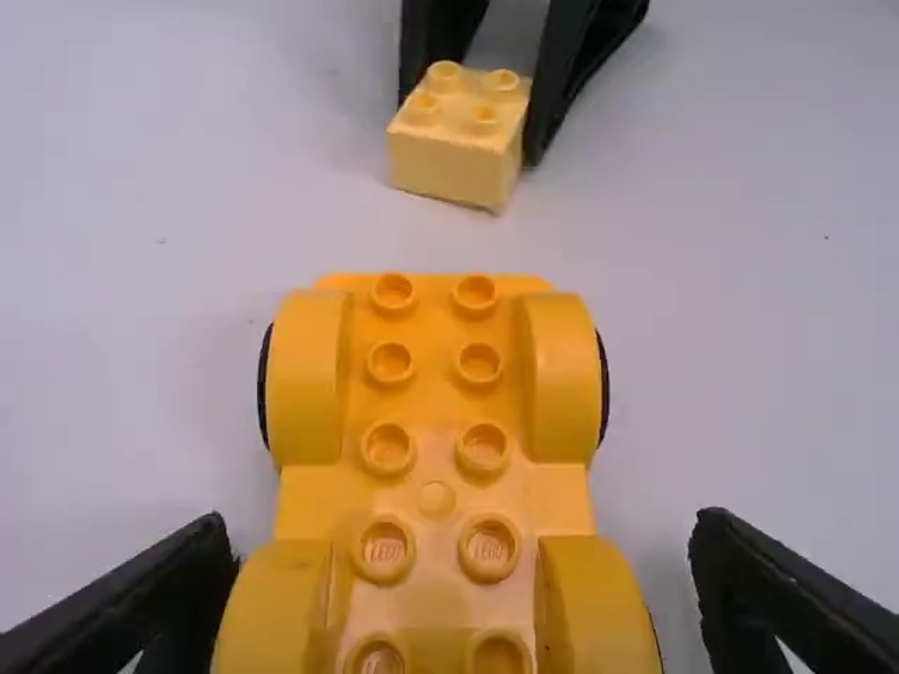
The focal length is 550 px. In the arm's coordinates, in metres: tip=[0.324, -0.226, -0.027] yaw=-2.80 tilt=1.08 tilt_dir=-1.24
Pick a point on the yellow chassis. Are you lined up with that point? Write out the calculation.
Yellow chassis: at (437, 450)
Spot straight below the gripper: (464, 541)
Error right in the image ≈ -0.005 m
Error up in the image ≈ 0.011 m
Image right, in the arm's axes = (cos(yaw), sin(yaw)) = (cos(-2.80), sin(-2.80)) = (-0.942, -0.335)
Image up, in the arm's axes = (-sin(yaw), cos(yaw)) = (0.335, -0.942)
Move = error right × image right + error up × image up = -0.005 × (-0.942, -0.335) + 0.011 × (0.335, -0.942) = (0.008, -0.009) m
Goal = tip + move = (0.324, -0.226) + (0.008, -0.009) = (0.332, -0.235) m
Distance to move = √(0.008² + (-0.009)²) = 0.012 m
Lined up (within 0.02 m)? 0.012 < 0.02, so yes
